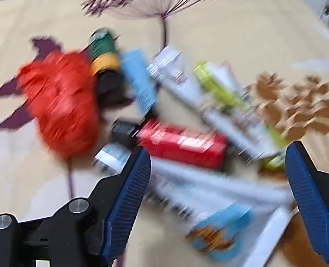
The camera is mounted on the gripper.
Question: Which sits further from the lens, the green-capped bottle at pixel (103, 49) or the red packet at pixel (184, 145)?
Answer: the green-capped bottle

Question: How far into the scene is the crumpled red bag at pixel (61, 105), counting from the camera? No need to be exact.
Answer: 15 cm

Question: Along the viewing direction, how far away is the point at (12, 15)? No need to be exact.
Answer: 29 cm

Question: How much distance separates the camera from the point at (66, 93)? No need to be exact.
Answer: 15 cm

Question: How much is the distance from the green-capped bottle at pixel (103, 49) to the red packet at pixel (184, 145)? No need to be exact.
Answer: 11 cm

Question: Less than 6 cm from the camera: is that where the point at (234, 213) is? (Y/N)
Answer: N

